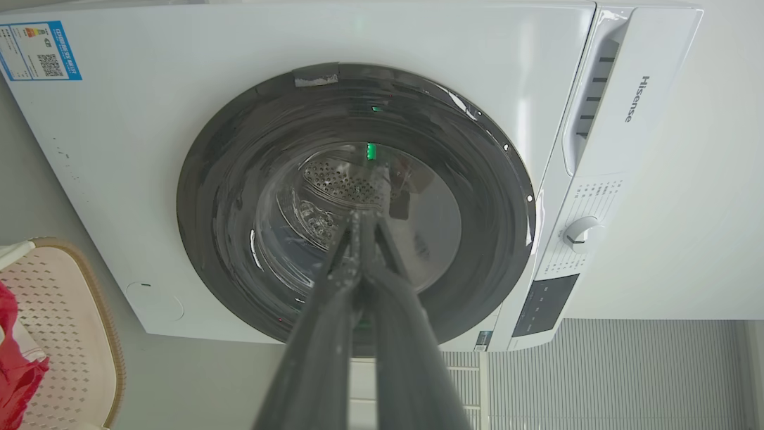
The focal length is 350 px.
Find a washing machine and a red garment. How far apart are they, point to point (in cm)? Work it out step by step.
Washing machine: pixel (245, 110), depth ≈ 40.2 cm
Red garment: pixel (7, 381), depth ≈ 39.5 cm
Offset in the image plane ≈ 44.5 cm
Depth offset = 40.2 − 39.5 = 0.7 cm
Distance = √(offset in the image plane² + depth offset²) = √(44.5² + 0.7²) = 44.5 cm
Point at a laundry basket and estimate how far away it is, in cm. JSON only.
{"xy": [41, 268], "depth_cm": 42.6}
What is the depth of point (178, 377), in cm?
87.5
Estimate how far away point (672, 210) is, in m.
1.082
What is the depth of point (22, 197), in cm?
49.2
